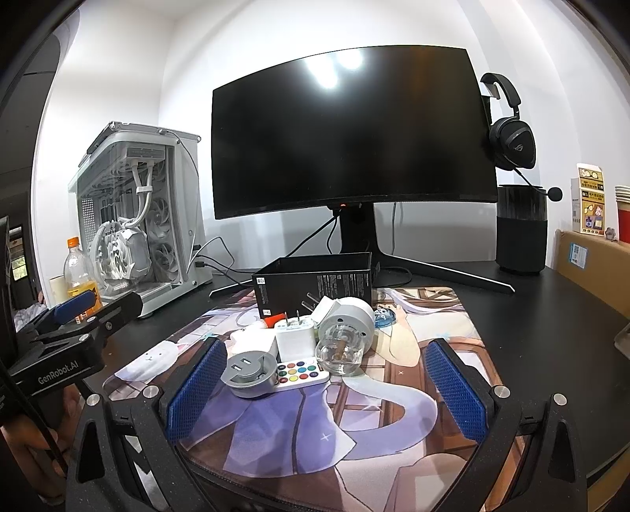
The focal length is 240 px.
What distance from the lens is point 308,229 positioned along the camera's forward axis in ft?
2.68

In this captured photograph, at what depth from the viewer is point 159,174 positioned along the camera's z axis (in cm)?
46.3

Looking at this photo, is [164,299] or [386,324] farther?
[164,299]

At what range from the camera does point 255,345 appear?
0.25 meters

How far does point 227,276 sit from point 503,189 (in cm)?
74.3

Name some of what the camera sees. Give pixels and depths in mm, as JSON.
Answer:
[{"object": "printed mat", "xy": [394, 394], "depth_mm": 186}, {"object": "open black box", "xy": [315, 282], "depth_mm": 324}]

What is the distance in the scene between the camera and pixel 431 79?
32.1cm

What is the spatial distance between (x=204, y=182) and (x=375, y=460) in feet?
3.45

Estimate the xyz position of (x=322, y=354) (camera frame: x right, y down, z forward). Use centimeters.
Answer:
(-0.4, 7.7, 22.2)

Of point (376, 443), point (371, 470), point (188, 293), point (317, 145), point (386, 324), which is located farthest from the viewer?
point (188, 293)

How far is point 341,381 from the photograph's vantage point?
0.21 metres

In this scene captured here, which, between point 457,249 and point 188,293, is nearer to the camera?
point 188,293

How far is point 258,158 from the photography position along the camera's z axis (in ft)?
1.49

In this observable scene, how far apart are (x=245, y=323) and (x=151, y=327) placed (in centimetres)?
20.0

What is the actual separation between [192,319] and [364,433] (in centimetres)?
35.9

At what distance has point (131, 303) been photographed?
4.97 inches

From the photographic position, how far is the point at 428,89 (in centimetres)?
33.0

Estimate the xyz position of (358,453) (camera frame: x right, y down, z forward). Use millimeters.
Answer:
(22, 124, 132)
